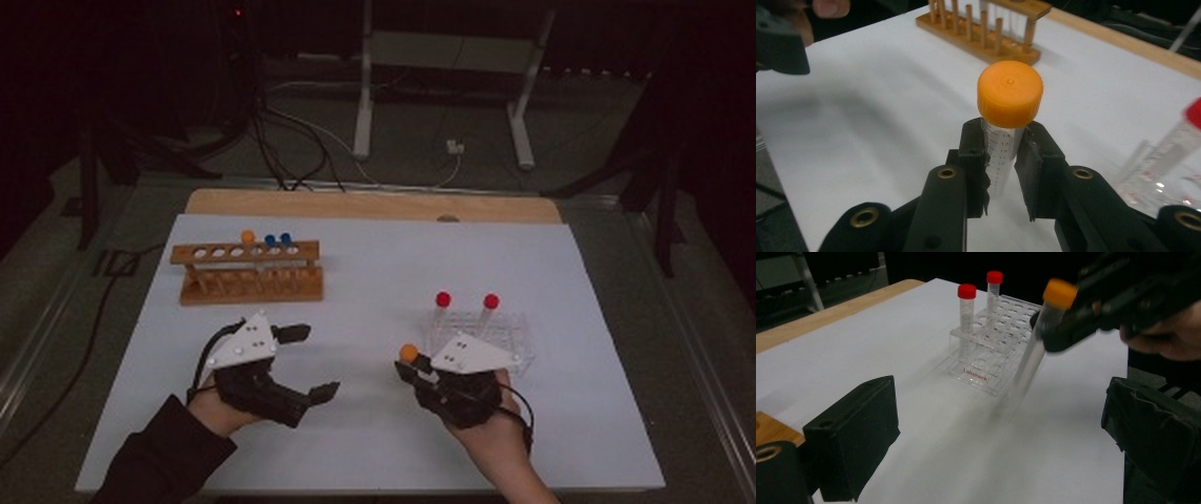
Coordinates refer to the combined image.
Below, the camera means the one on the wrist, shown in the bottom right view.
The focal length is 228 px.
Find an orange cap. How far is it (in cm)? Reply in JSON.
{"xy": [1059, 294], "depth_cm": 15.1}
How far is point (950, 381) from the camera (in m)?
0.325
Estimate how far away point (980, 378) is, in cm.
31.5
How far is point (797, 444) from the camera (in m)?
0.217
